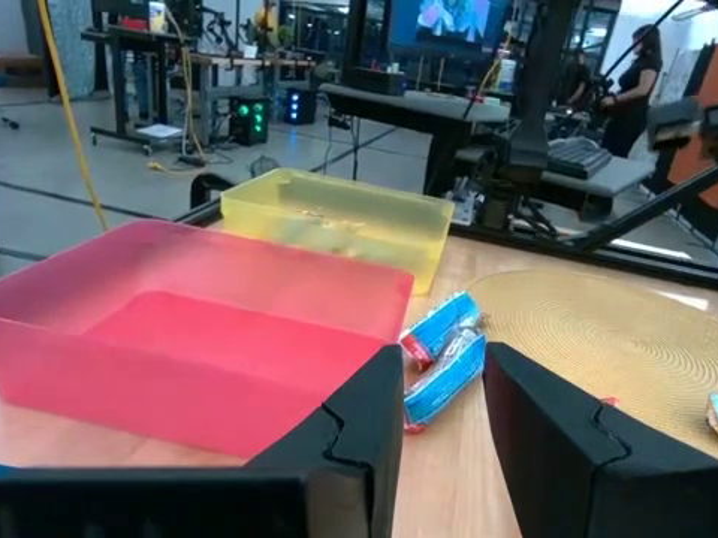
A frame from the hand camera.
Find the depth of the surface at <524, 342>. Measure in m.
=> ~0.448 m.
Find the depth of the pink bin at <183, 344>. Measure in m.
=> ~0.398 m.
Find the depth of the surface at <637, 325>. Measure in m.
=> ~0.508 m.
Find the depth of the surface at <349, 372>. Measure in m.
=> ~0.381 m.
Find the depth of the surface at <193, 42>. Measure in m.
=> ~3.500 m.
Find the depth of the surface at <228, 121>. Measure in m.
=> ~3.969 m.
